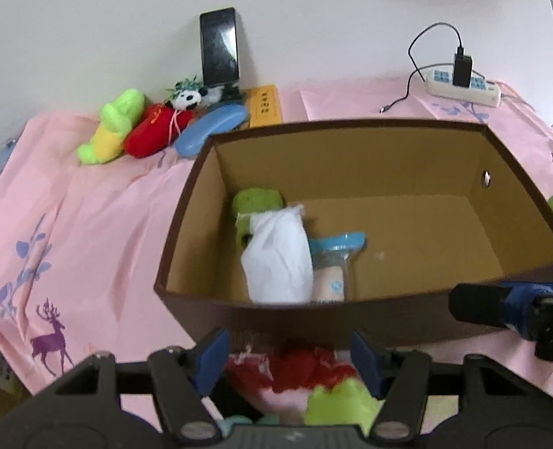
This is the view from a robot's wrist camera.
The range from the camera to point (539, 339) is 7.2 centimeters.
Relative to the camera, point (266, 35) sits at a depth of 60.3 centimeters.
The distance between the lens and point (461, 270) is 30.8 centimeters.
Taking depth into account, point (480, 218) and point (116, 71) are 74.3 centimeters apart.
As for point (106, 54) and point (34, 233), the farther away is point (106, 54).
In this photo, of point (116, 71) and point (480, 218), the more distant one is point (116, 71).
